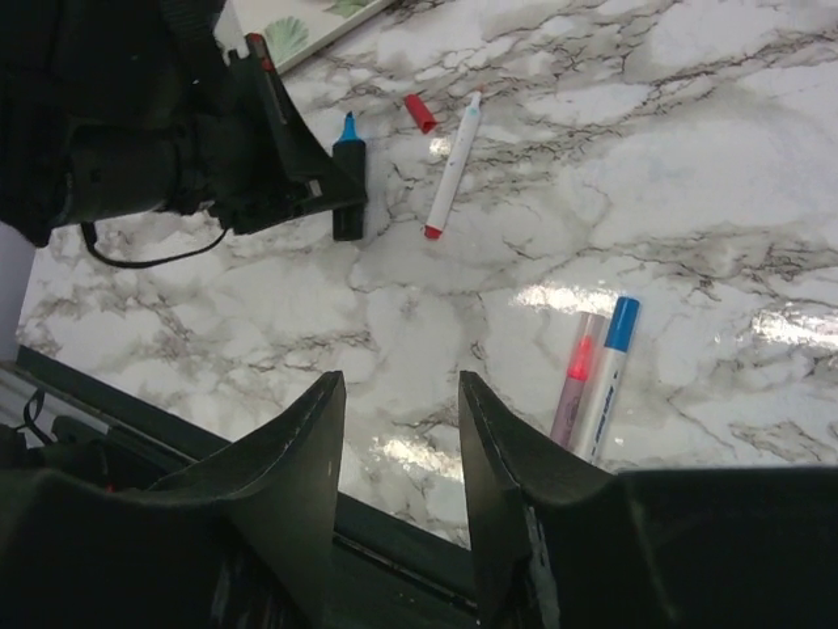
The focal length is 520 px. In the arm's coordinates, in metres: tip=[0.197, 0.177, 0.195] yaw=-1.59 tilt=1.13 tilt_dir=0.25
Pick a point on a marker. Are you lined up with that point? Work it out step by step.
Marker: at (348, 156)
Spot straight below the gripper: (562, 400)
Error right in the image ≈ -0.141 m
Error up in the image ≈ 0.182 m
Image right, in the arm's axes = (cos(yaw), sin(yaw)) = (cos(-1.59), sin(-1.59)) = (-0.019, -1.000)
Image up, in the arm's axes = (-sin(yaw), cos(yaw)) = (1.000, -0.019)
Move = error right × image right + error up × image up = -0.141 × (-0.019, -1.000) + 0.182 × (1.000, -0.019) = (0.185, 0.138) m
Goal = tip + move = (0.197, 0.177) + (0.185, 0.138) = (0.382, 0.315) m
Length of the move = √(0.185² + 0.138²) = 0.231 m
Lined up (within 0.02 m)? 0.231 ≥ 0.02, so no
